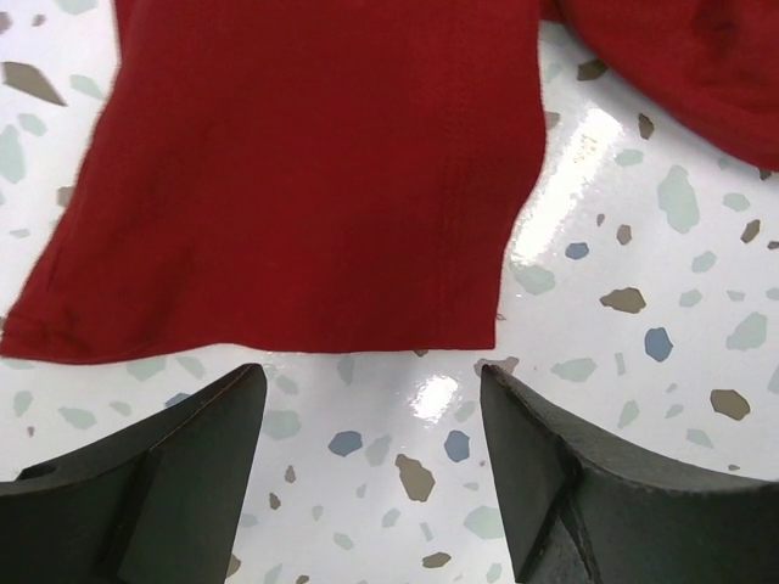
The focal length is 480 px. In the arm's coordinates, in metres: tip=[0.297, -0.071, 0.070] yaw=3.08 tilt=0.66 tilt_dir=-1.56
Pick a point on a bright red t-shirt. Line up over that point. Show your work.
Bright red t-shirt: at (304, 183)
Spot straight below the gripper: (382, 330)
Gap right in the picture ≈ -0.029 m
Gap up in the picture ≈ 0.060 m
Picture right, in the arm's axes = (cos(yaw), sin(yaw)) = (cos(3.08), sin(3.08)) = (-0.998, 0.062)
Picture up, in the arm's axes = (-sin(yaw), cos(yaw)) = (-0.062, -0.998)
Move = gap right × picture right + gap up × picture up = -0.029 × (-0.998, 0.062) + 0.060 × (-0.062, -0.998) = (0.025, -0.062) m
New position = tip + move = (0.297, -0.071) + (0.025, -0.062) = (0.322, -0.133) m
Length of the move = √(0.025² + (-0.062)²) = 0.067 m
Lined up already (within 0.02 m)? 0.067 ≥ 0.02, so no
